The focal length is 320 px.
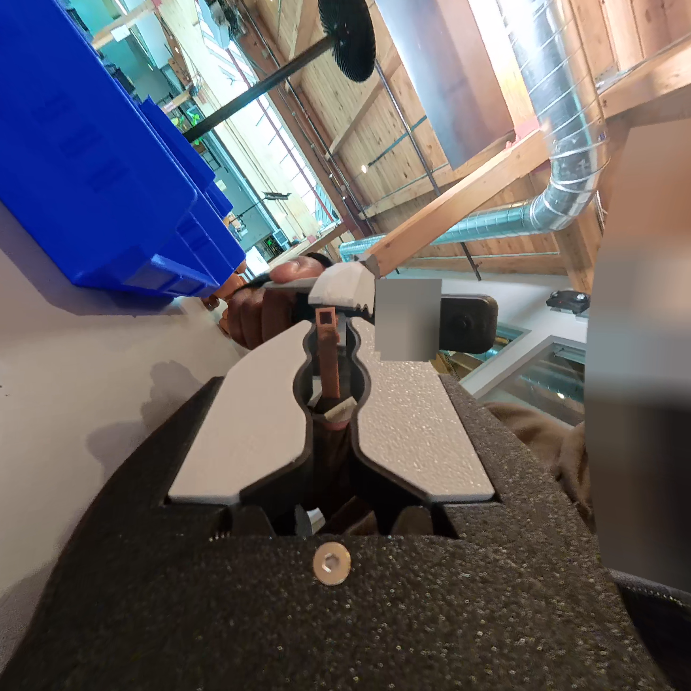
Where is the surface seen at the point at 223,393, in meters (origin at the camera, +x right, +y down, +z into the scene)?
(-0.034, 0.014, 0.087)

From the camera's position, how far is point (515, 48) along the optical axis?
5.368 feet

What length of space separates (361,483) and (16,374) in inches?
5.93

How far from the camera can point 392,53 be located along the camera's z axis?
310.2 cm

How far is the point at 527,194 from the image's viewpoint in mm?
2982

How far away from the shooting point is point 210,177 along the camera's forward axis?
2.883ft

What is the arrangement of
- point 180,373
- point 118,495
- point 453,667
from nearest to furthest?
point 453,667
point 118,495
point 180,373

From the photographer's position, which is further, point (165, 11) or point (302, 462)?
point (165, 11)

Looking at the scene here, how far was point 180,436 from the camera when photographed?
7.4 centimetres

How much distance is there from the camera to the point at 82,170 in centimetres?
19.3

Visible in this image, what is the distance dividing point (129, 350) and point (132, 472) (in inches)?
7.25

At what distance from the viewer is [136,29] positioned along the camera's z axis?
15.818 ft

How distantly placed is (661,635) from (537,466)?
0.22 m

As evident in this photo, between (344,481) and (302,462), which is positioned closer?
(302,462)

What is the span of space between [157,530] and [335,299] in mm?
103

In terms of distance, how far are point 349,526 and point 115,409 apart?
0.794 feet

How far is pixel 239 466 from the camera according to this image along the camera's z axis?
2.67 inches

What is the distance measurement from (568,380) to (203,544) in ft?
8.90

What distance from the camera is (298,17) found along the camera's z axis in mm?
3933

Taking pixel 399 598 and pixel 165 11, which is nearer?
pixel 399 598

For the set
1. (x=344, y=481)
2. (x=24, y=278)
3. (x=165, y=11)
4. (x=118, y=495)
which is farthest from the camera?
(x=165, y=11)

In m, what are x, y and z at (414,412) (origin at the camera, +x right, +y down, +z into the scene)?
(0.018, 0.018, 0.083)

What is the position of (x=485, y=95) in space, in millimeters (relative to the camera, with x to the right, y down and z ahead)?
(900, -1609, 2105)
